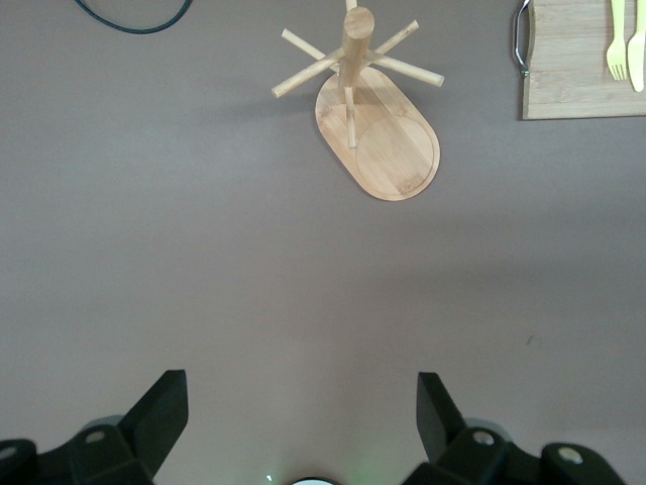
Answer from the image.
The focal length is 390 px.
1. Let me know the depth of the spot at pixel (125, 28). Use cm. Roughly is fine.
approx. 58 cm
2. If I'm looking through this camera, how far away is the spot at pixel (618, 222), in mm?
approx. 622 mm
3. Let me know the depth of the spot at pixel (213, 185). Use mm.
approx. 616 mm
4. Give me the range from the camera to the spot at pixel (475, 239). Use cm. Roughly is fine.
approx. 63 cm
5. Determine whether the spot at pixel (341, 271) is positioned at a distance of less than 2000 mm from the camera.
yep
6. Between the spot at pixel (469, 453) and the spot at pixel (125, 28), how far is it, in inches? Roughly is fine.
approx. 27 in
